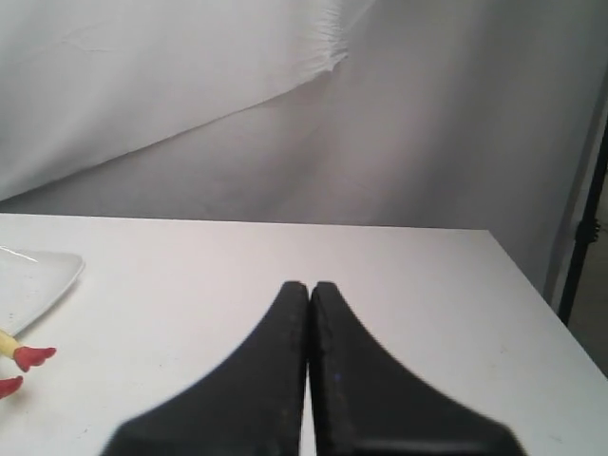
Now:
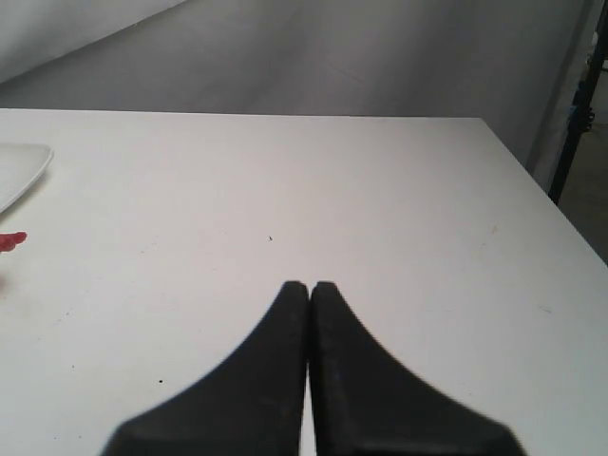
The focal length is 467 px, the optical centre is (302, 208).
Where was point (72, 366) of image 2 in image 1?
out of view
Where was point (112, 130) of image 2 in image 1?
[140, 238]
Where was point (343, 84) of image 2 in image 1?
[356, 191]
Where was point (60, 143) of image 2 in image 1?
[91, 251]
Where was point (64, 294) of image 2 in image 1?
[84, 409]
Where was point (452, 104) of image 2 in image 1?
[461, 212]
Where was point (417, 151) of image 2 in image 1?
[427, 263]
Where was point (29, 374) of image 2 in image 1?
out of view
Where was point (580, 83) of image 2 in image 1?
[585, 194]
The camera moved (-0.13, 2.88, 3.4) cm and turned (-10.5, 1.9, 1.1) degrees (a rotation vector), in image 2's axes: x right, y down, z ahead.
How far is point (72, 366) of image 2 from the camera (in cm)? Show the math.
Match in image 1: out of view, so can't triangulate
Depth ≈ 31.7 cm
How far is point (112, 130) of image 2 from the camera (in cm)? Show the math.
Match in image 1: (140, 238)
Lens distortion: small
Corrected for the turn = (140, 238) rotated by (10.5, -1.9, -1.1) degrees = (121, 155)
Parallax in y = 155 − 130 = 25 px
Pixels from centre = 155 − 208 = -53 px
Depth = (focal length × move down − pixels from centre × move ahead) / parallax = (467 × 2.88 − (-53) × 3.4) / 25 = (1344.96 − (-180.2)) / 25 = 1525.16 / 25 = 61.0 cm
